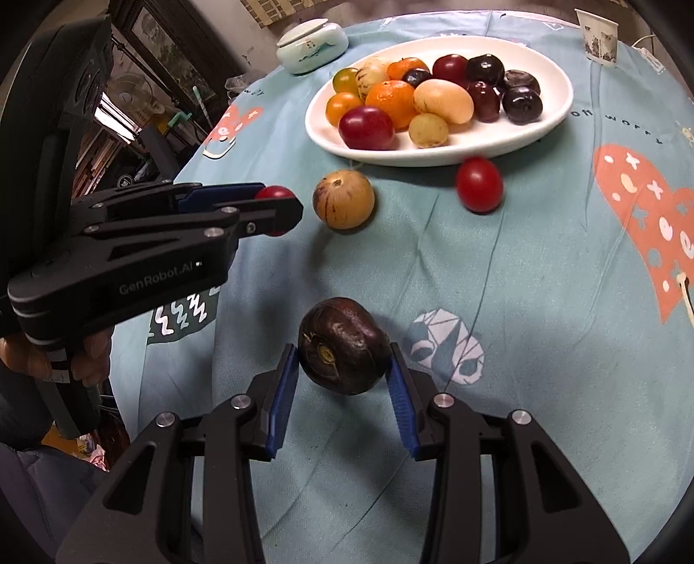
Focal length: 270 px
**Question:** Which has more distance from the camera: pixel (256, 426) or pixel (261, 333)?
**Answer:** Pixel (261, 333).

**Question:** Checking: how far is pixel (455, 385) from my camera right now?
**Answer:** About 117 mm.

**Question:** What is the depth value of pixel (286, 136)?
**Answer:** About 278 mm.

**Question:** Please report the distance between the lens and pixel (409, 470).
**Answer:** About 107 mm.

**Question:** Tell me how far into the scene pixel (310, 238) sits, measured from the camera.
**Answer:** About 195 mm.

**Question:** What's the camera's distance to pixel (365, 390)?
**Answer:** About 111 mm.

